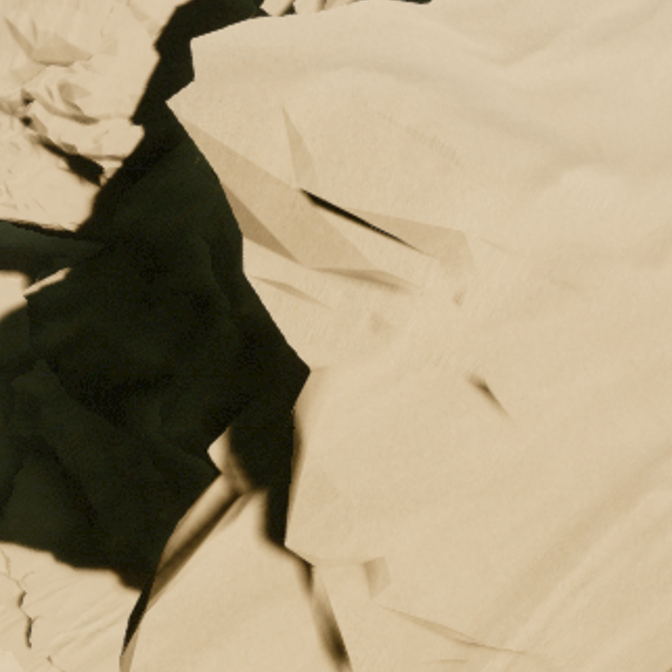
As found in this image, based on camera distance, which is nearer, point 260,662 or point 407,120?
point 407,120

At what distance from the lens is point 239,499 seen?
625 centimetres

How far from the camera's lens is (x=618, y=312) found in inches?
237

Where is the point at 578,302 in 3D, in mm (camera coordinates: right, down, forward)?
(2249, -301, 5873)

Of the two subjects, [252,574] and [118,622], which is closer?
[252,574]

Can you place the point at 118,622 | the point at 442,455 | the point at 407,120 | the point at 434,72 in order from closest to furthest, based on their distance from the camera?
1. the point at 407,120
2. the point at 434,72
3. the point at 442,455
4. the point at 118,622

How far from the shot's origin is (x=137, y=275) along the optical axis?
19560 millimetres

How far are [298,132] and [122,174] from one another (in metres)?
18.6

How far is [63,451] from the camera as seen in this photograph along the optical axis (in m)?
24.0

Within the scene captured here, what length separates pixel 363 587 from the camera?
5370 millimetres

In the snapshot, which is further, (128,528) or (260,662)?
(128,528)

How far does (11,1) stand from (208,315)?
11.5 meters

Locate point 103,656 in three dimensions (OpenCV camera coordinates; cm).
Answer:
(-679, 974, 2126)

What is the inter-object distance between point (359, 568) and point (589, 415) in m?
2.40

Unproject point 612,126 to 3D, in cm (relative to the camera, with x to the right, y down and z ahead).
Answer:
(266, -199, 613)

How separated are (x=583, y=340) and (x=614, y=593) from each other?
7.33 feet

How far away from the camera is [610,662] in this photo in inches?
215

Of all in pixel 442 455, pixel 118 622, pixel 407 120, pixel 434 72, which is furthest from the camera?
pixel 118 622

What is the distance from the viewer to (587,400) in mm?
5732

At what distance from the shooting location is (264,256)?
5.39m

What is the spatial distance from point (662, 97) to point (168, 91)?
1637cm

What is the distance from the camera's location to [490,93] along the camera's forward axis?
5.42m

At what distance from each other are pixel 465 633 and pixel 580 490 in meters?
1.51
